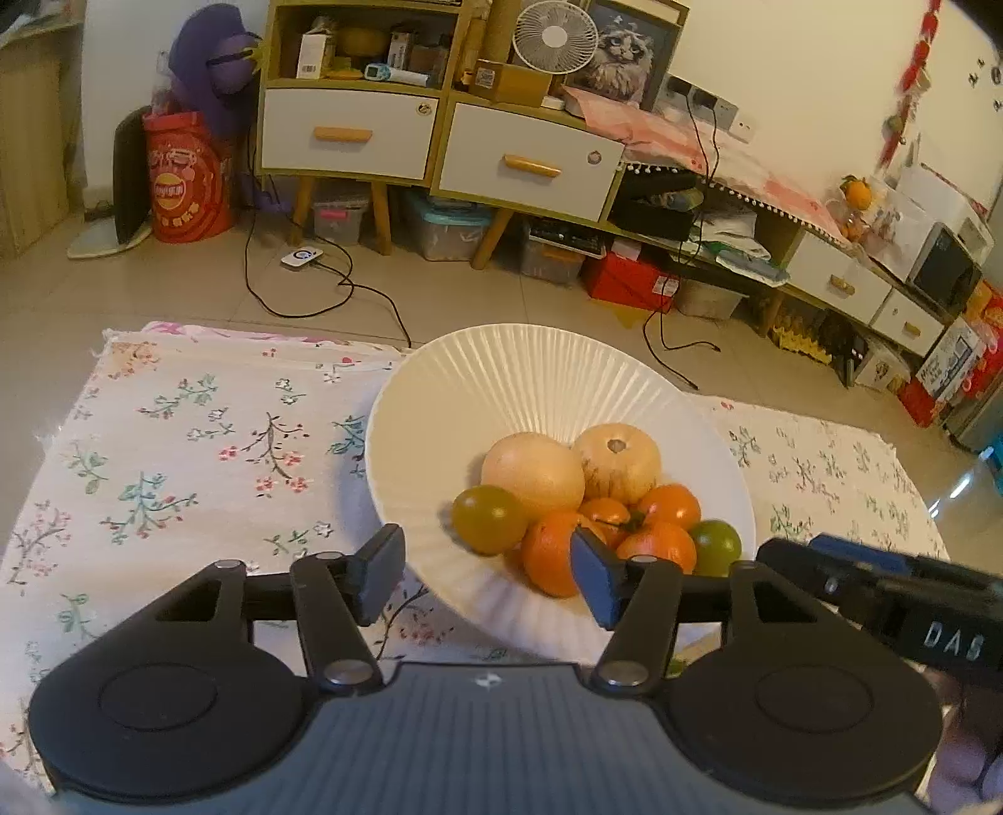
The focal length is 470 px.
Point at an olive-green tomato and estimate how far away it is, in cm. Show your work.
Position in the image: (491, 519)
Endpoints: (460, 493), (516, 544)
Size in pixels = √((516 − 460)² + (544 − 493)²) = 76 px
Real size ≈ 3.2 cm
Distance from the camera = focal length × real size / size in pixels = 470 × 3.2 / 76 = 19.8 cm
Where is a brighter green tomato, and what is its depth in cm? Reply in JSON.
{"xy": [715, 547], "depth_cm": 19.3}
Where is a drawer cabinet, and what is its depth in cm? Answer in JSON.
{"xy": [439, 145], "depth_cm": 80.5}
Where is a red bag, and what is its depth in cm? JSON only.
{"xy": [189, 189], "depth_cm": 82.4}
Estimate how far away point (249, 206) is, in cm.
103.5
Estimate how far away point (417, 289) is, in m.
0.95
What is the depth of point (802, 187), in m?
1.06
